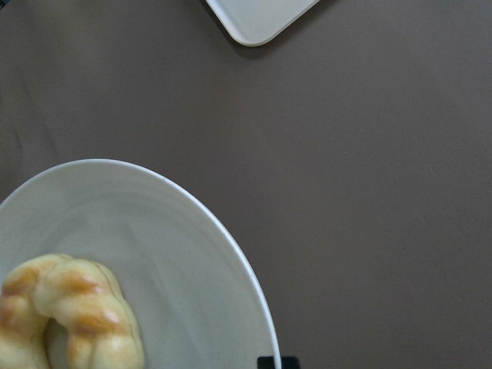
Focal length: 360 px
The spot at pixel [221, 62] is 0.0 centimeters above the table.
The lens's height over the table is 36.6 centimeters.
